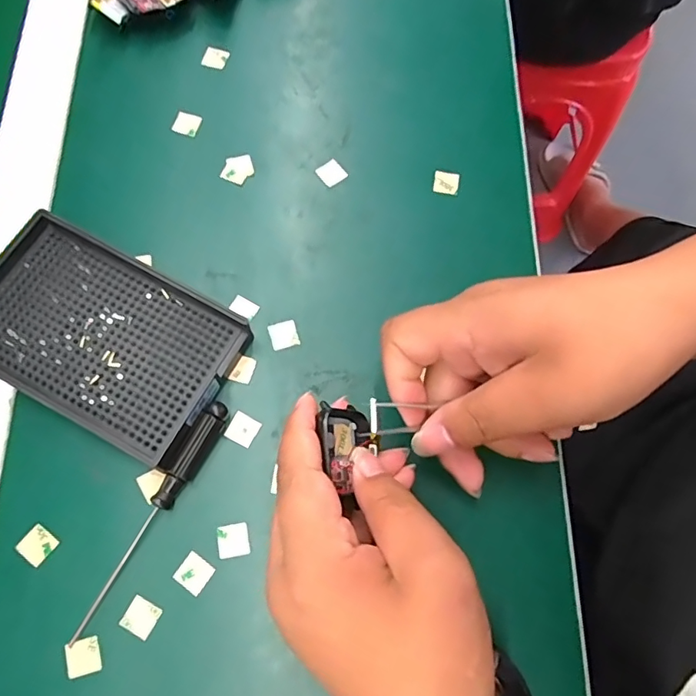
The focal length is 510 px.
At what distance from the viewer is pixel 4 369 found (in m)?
0.256

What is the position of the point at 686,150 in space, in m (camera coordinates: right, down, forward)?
(1.092, -0.635, 1.762)

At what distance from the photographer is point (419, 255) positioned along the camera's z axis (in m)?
0.326

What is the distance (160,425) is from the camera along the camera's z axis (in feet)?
0.850

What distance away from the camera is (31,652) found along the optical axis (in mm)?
228

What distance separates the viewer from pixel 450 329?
0.730ft

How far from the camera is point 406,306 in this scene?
12.31 inches

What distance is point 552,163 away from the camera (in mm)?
1231

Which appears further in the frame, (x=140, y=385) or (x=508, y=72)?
(x=508, y=72)

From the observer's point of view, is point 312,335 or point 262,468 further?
point 312,335

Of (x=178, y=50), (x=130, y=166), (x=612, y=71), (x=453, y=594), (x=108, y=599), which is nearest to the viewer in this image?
(x=453, y=594)

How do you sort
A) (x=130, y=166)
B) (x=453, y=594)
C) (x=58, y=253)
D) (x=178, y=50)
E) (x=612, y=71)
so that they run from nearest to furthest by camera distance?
(x=453, y=594) < (x=58, y=253) < (x=130, y=166) < (x=178, y=50) < (x=612, y=71)

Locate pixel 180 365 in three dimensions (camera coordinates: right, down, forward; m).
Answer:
(-0.090, 0.010, 0.271)

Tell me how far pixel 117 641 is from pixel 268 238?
0.233 metres

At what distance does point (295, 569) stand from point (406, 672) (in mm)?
53

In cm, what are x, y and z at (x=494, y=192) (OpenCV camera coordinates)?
(9.3, -9.9, 34.2)

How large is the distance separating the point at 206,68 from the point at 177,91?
0.088ft

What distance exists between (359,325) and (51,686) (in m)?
0.237

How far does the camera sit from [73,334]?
0.886 ft

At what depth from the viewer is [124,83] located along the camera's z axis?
1.120 ft

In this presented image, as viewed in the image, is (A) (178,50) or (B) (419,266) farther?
(A) (178,50)

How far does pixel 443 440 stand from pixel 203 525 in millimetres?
129

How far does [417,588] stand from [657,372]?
0.126 metres
